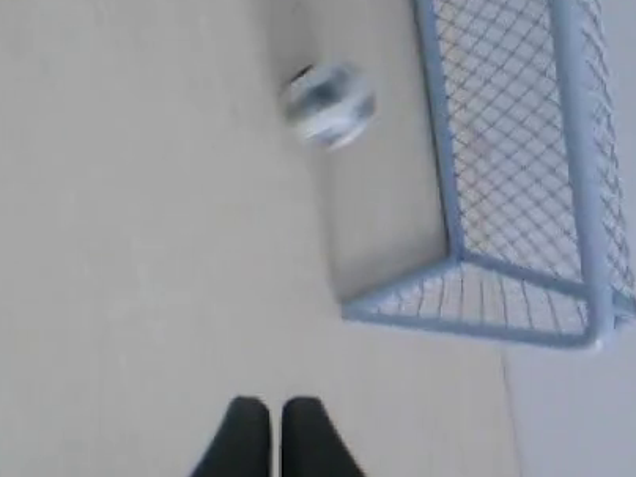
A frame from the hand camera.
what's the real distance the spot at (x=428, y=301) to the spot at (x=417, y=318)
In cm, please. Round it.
approximately 3 centimeters

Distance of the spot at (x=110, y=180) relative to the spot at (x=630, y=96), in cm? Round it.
approximately 24 centimeters

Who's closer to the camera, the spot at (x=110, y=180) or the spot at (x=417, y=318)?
the spot at (x=110, y=180)

